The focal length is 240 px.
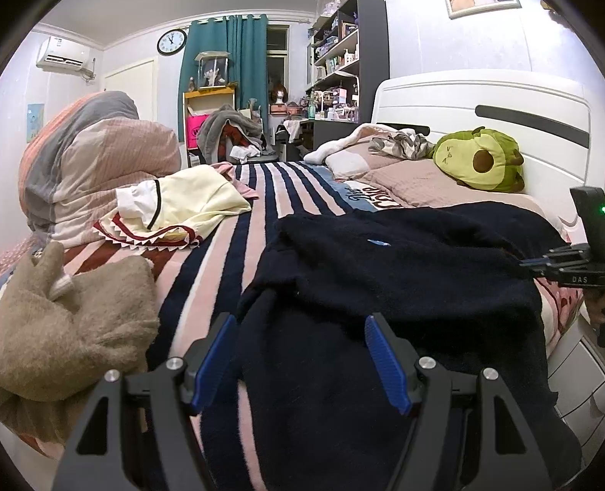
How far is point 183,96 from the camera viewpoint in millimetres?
2076

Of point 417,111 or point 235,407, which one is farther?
point 417,111

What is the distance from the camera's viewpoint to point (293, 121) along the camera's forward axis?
6.030 feet

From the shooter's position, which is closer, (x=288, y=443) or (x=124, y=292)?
(x=288, y=443)

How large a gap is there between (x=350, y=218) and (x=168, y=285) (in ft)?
1.27

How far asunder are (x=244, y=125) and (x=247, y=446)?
2.18 m

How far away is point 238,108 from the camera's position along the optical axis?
8.030 feet

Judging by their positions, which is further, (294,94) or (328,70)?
(294,94)

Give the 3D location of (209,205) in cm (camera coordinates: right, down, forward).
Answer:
(-22.3, -9.9, 53.1)

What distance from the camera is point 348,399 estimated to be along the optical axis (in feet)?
0.50

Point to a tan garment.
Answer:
(69, 322)

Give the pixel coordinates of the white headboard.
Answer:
(475, 96)

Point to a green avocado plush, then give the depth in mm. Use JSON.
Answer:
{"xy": [479, 161], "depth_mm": 566}

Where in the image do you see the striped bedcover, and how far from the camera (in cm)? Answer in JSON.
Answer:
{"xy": [242, 242], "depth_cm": 42.9}

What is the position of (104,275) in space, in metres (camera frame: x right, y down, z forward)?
(-0.212, 0.029, 0.184)

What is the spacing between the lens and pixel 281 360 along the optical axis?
0.18 m

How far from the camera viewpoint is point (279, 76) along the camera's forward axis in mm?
2514

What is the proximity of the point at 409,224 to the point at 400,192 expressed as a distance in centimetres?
23.7

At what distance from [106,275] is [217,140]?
1.92 metres

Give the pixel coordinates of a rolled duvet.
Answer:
[92,161]

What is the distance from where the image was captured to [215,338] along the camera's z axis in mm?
89

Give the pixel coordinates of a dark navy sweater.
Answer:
(399, 272)

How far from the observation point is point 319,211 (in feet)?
1.96
